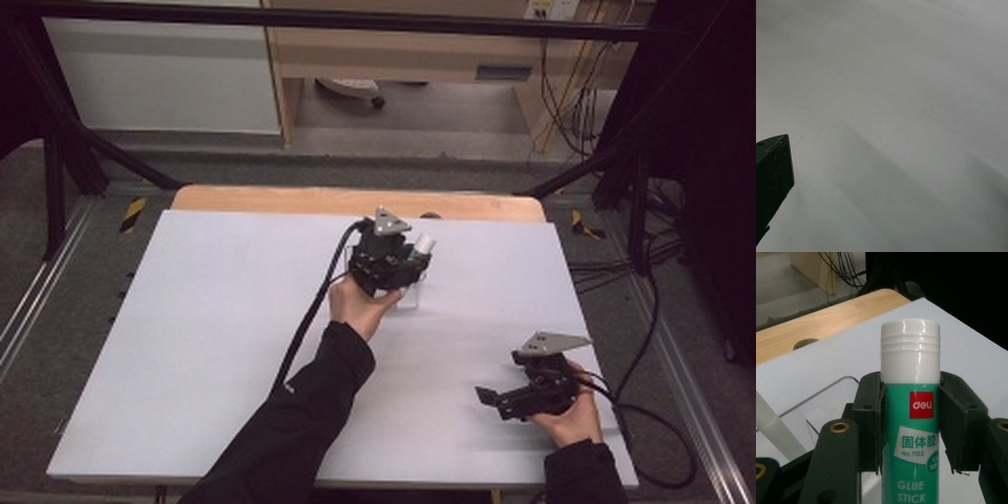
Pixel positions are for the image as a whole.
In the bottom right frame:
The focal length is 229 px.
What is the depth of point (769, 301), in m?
1.453
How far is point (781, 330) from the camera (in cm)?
39.0
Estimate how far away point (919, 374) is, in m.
0.084
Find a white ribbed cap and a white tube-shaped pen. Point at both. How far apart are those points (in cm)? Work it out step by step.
White ribbed cap: pixel (910, 353), depth ≈ 8.5 cm
White tube-shaped pen: pixel (761, 416), depth ≈ 13.1 cm
Offset in the image plane ≈ 8.7 cm
Depth offset = 13.1 - 8.5 = 4.6 cm
Straight-line distance = sqrt(offset in the image plane^2 + depth offset^2) = sqrt(8.7^2 + 4.6^2) = 9.8 cm
